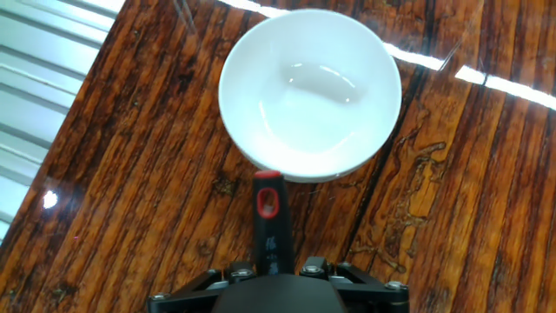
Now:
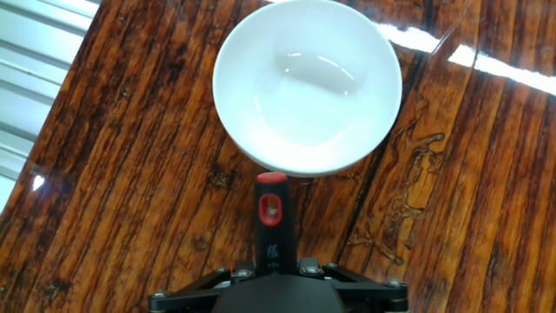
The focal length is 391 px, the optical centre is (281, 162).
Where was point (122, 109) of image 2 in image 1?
[133, 118]
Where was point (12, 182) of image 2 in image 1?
[26, 187]
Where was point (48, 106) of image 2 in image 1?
[63, 115]
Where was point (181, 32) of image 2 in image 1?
[191, 45]
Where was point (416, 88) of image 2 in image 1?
[418, 98]
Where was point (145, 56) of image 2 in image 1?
[157, 67]
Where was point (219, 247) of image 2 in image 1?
[222, 253]
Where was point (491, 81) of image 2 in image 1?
[492, 91]
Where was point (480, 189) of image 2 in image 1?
[483, 197]
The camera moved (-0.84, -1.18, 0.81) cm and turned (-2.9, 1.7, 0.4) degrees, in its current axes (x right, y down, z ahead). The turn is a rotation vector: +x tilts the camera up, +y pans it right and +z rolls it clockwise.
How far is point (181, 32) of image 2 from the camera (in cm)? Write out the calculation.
In image 1: (191, 45)
Lens distortion: small
Without the rotation = (191, 45) rotated by (2.9, -1.7, -0.4) degrees = (176, 23)
Disparity in y = 23 - 32 = -9 px, too small to triangulate
Depth ≈ 41.1 cm
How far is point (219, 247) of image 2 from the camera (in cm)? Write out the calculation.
In image 1: (222, 253)
Lens distortion: small
Without the rotation = (222, 253) rotated by (2.9, -1.7, -0.4) degrees = (211, 233)
Disparity in y = 233 - 247 = -14 px
Pixels from centre = 233 - 162 = 71 px
Depth = (focal length · move down - pixels from centre · move ahead) / disparity = (391 · (-1.18) - 71 · 0.81) / (-14) = (-461.38 - 57.51) / (-14) = -518.89 / (-14) = 37.1 cm
